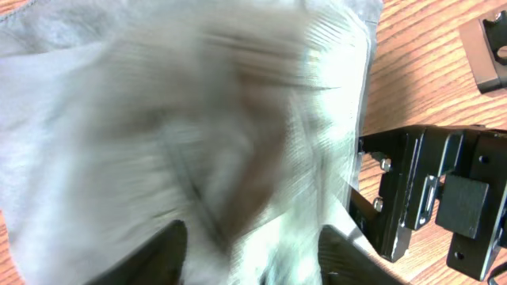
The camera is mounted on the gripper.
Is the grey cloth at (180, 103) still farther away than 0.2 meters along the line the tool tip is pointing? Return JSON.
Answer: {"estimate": false}
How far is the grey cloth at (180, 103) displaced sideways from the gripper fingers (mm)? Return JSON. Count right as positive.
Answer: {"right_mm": -57}
